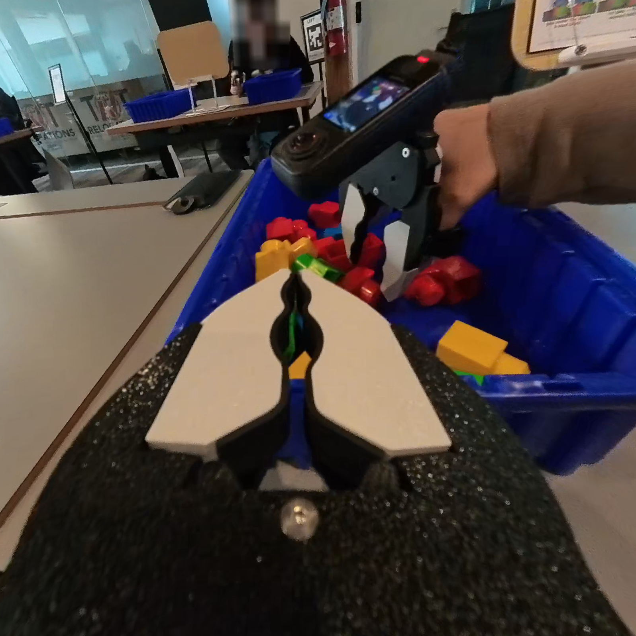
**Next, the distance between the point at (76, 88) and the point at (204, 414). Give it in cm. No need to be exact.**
528 cm

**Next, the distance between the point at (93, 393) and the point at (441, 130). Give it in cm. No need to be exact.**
37 cm

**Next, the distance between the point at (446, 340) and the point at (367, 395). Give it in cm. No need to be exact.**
20 cm

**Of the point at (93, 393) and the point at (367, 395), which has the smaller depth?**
The point at (367, 395)

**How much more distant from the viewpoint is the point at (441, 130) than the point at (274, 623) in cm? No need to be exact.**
19 cm

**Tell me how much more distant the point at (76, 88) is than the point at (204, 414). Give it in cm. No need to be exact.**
339 cm

